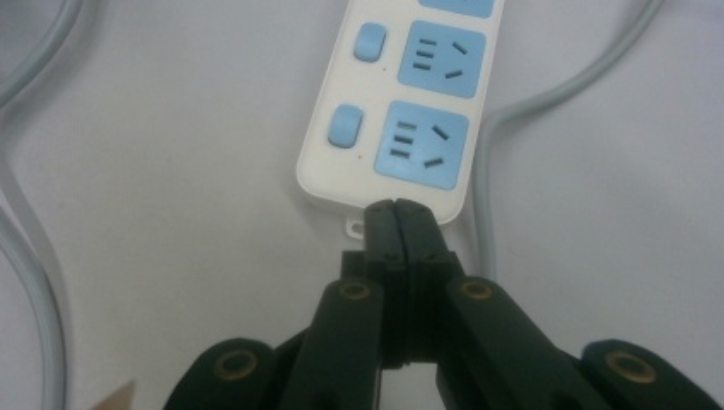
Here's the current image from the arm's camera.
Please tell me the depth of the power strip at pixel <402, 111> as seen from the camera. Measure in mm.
About 159 mm.
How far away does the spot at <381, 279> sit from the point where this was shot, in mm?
About 82 mm.
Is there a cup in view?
No, there isn't.
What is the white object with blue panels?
A power strip
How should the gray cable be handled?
Move it gently, without yanking or sharply bending it.
